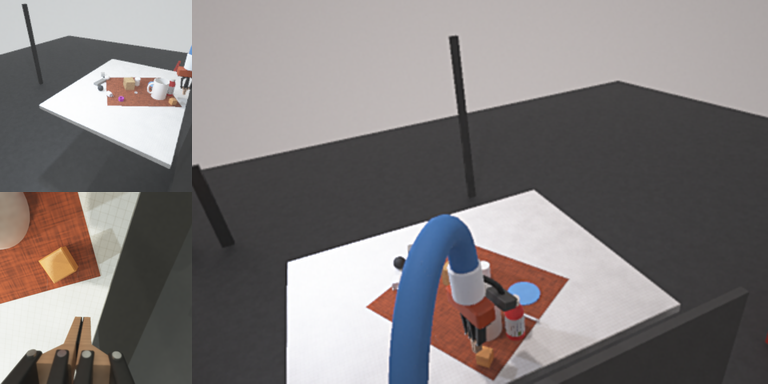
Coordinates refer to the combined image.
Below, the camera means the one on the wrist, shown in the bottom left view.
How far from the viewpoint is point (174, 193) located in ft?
1.107

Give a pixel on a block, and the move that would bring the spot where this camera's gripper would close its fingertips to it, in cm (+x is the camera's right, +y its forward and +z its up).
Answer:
[59, 264], offset (-3.2, 4.8, 5.9)

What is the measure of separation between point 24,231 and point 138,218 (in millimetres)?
542

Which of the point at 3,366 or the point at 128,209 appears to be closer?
the point at 128,209

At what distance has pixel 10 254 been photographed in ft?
0.601

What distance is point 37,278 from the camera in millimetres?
195

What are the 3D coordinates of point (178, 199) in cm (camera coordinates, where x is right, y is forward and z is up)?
(19.0, 31.4, 20.4)

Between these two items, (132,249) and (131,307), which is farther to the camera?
(132,249)

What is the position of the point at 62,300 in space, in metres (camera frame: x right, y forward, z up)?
(-0.051, 0.208, -0.019)

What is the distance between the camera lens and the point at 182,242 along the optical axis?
262 mm

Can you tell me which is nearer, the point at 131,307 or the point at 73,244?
the point at 73,244

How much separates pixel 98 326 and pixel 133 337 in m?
0.510

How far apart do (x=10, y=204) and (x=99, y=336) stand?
0.739 meters

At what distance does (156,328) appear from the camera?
279 millimetres

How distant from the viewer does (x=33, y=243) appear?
0.589ft

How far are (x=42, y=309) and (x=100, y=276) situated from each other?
105 mm

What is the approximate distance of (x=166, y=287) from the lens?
0.278 m

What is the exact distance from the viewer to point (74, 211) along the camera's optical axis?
169 millimetres
